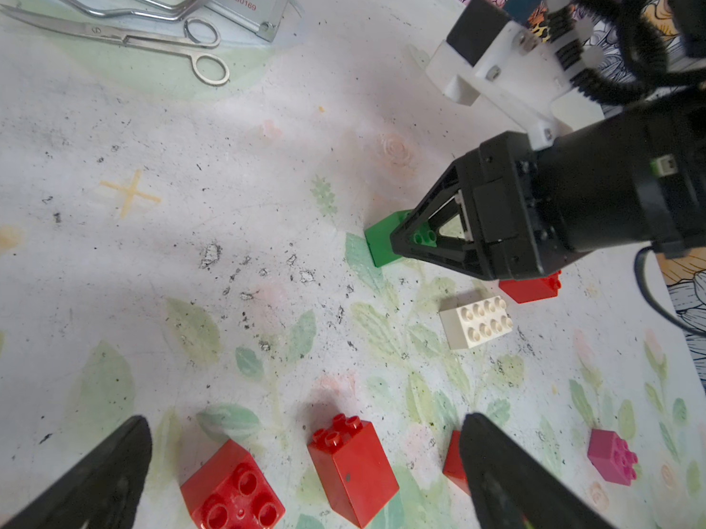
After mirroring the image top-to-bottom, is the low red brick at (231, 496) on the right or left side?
Left.
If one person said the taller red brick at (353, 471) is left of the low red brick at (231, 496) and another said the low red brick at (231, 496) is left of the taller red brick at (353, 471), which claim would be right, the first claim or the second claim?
The second claim.
